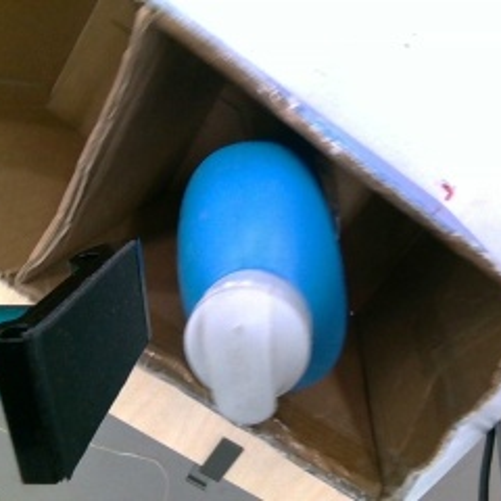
Measured side to side, is the bottle at (261, 251) larger than 0.9 in?
yes
Estimate how far from the lens the bottle at (261, 251) is. Measure in inches. A rough figure will do.
5 in
Need to know how long the bottle at (261, 251) is before moving on. Measure in inches. A rough figure will do.
3 in
